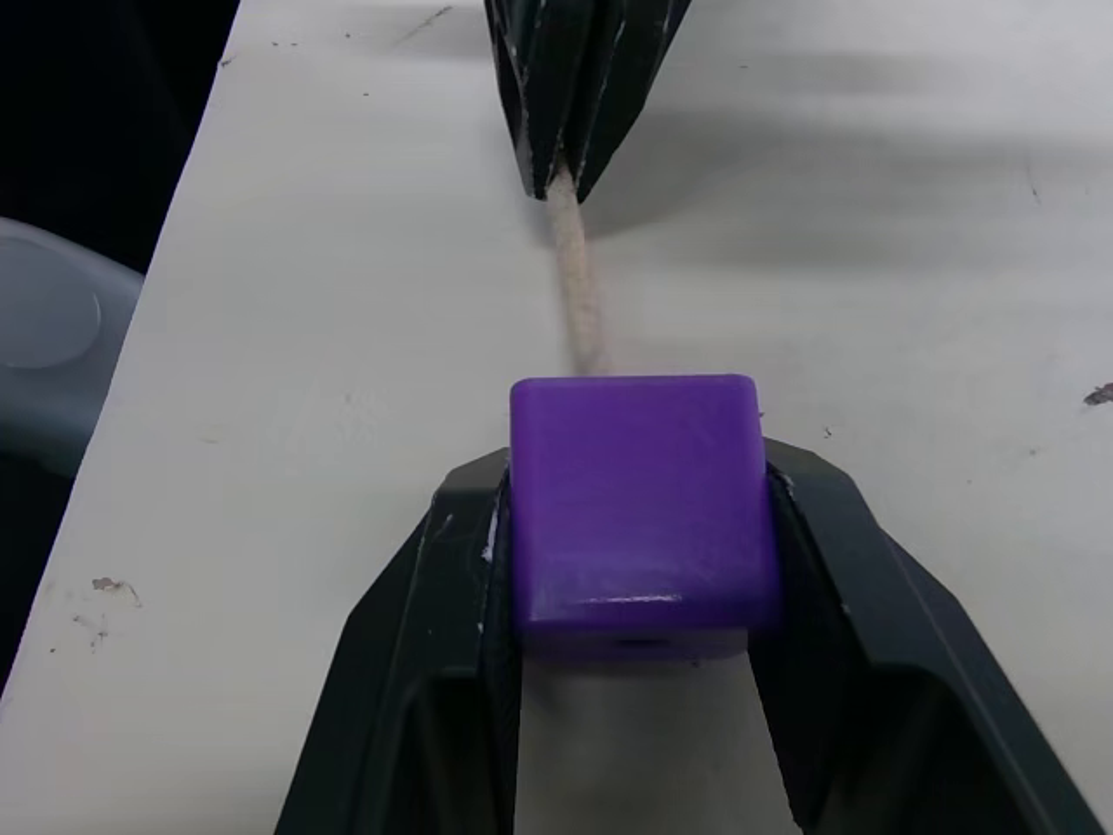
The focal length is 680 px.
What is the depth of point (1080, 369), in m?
0.12
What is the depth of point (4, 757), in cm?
8.6
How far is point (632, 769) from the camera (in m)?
0.09
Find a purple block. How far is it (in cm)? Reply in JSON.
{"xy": [640, 512], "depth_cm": 7.3}
